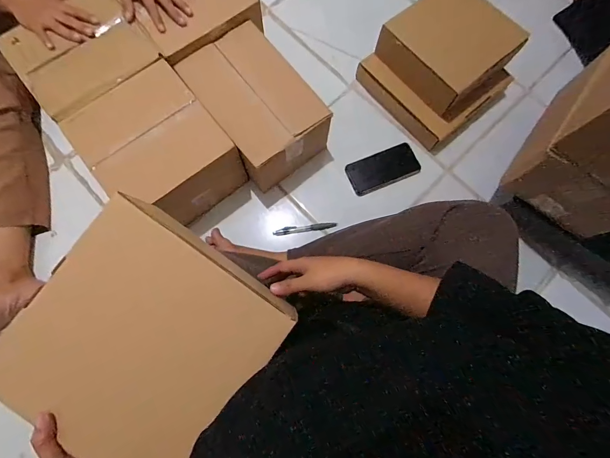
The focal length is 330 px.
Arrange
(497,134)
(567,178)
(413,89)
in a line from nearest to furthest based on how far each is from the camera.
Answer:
(567,178), (413,89), (497,134)

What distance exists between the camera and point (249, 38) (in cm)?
64.7

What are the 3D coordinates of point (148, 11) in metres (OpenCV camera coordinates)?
(-0.299, -0.416, 0.625)

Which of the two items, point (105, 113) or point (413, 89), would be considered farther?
point (413, 89)

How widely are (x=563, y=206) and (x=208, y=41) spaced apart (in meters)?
0.746

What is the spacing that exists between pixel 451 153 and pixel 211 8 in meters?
0.662

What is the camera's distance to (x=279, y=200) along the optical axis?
0.734 meters

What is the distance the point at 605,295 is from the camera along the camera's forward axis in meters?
0.699

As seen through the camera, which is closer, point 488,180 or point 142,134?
point 142,134

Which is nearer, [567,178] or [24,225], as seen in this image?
[567,178]

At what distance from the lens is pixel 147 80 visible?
1.962ft

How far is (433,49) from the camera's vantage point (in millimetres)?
626

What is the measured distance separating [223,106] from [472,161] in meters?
0.635

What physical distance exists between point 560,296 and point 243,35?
2.877 ft

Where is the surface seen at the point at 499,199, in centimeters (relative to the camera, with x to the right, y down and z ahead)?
(42.6, -6.4, 71.5)

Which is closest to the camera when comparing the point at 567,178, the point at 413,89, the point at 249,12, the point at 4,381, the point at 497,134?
the point at 4,381

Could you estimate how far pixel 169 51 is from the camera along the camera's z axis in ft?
2.075

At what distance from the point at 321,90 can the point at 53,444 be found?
31.56 inches

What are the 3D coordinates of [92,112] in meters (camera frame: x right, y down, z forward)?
(-0.373, -0.204, 0.573)

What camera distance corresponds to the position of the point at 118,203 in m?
0.382

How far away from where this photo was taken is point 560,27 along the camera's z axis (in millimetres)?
894

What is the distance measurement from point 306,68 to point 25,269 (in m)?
0.754

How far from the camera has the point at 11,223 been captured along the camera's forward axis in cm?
63.6
